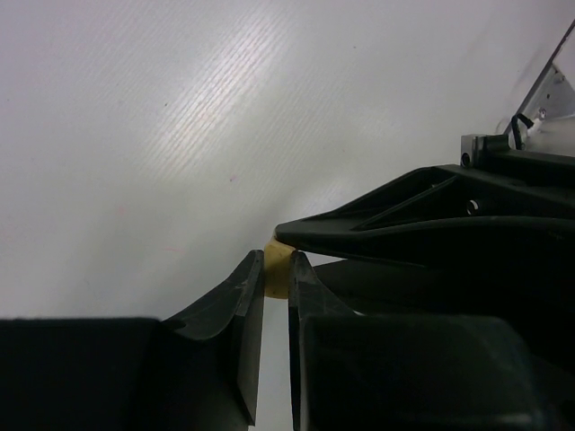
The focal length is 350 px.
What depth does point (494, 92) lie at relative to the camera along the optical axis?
460 millimetres

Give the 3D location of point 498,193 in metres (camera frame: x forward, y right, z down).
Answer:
(0.117, 0.070, -0.009)

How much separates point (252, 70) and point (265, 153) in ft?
0.272

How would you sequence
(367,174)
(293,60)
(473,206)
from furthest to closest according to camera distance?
(367,174) → (293,60) → (473,206)

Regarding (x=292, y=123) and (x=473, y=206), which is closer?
(x=473, y=206)

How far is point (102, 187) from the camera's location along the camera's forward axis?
317 millimetres

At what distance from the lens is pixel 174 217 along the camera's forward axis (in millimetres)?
342

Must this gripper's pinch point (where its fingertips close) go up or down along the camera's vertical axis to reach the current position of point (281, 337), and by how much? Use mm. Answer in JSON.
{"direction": "down", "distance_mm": 115}

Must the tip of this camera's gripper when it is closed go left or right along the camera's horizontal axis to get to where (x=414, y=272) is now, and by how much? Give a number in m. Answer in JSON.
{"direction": "right", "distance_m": 0.055}

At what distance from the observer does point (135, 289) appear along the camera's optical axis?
33.7 centimetres

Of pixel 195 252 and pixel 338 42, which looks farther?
pixel 338 42

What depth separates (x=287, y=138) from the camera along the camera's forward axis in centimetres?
37.2

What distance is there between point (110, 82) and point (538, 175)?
32.9cm

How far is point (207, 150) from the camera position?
1.133ft

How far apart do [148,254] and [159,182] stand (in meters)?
0.070

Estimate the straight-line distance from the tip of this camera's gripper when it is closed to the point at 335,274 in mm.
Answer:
27

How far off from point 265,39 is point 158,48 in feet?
0.342

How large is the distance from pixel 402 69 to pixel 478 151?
1.007 ft

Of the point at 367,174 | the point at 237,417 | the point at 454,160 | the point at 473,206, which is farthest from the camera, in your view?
the point at 454,160

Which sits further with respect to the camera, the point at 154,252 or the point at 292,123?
the point at 292,123

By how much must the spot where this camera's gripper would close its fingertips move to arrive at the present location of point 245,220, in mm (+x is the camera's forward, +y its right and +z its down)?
(217, -40, -16)

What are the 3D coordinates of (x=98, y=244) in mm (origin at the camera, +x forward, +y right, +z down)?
(322, -177, 23)

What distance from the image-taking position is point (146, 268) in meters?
0.338

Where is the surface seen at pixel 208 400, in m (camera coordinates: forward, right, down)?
(0.061, -0.014, 0.032)

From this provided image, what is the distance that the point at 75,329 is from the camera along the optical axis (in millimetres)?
34

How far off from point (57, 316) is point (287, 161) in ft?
0.867

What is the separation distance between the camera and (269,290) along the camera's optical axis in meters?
0.144
